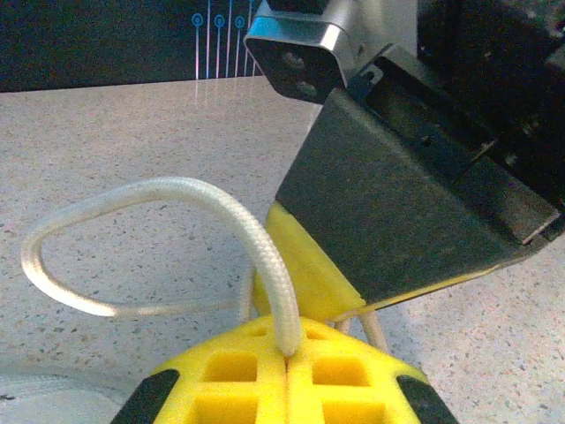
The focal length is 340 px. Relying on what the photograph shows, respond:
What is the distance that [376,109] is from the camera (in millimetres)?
96

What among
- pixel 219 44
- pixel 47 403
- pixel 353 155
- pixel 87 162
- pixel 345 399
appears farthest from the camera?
pixel 219 44

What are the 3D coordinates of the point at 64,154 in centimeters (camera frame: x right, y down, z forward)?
(-20.5, -5.4, 31.9)

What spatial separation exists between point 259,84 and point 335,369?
56.8 cm

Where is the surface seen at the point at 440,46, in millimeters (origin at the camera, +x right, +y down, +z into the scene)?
(41, -42, 88)

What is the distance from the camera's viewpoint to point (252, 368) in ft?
0.232

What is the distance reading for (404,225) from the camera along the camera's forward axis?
0.254ft

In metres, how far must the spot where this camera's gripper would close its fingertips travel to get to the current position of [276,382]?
0.033

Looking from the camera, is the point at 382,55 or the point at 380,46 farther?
the point at 380,46

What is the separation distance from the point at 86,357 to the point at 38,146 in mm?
239

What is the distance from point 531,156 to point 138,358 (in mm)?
190

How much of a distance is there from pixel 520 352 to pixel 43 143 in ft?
1.414

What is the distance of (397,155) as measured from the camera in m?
0.082

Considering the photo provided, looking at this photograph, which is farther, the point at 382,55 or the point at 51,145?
the point at 51,145

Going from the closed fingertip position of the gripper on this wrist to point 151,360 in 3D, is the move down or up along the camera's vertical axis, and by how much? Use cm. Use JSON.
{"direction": "down", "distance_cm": 4.4}

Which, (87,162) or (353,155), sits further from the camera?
(87,162)

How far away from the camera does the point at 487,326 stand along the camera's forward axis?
237 mm

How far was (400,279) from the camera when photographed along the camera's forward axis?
0.075 metres

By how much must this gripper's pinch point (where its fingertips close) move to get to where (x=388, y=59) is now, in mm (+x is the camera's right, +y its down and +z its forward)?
(28, -76, 2)

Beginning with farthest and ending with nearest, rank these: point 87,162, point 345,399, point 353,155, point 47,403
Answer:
1. point 87,162
2. point 47,403
3. point 353,155
4. point 345,399

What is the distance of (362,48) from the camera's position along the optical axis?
13.0cm

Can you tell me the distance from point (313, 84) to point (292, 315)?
10.6 cm

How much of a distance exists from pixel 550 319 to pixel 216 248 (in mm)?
253

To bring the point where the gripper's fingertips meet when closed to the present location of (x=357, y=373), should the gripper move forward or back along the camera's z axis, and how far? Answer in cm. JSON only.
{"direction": "back", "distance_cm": 2.4}

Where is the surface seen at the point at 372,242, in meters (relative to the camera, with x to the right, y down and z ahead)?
(0.021, 0.007, 0.079)

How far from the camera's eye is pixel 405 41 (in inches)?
4.89

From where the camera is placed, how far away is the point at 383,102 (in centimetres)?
9.6
